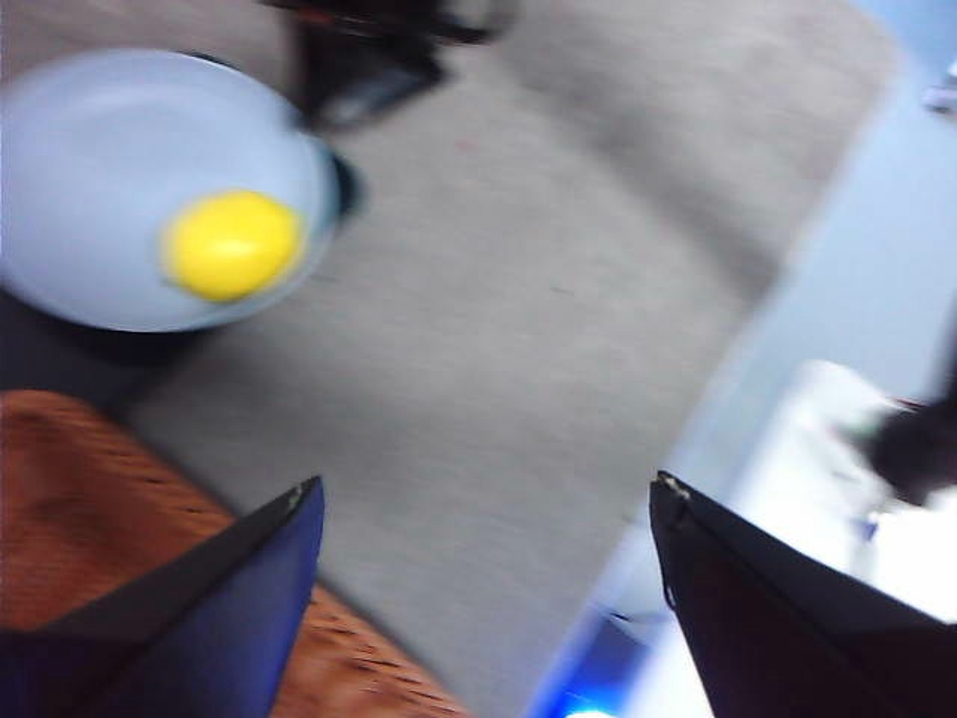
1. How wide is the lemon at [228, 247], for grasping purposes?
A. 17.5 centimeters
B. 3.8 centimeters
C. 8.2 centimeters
C
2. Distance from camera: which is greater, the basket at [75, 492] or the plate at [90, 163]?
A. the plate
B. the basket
A
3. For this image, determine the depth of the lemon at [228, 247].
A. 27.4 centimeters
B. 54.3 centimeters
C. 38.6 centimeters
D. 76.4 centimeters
C
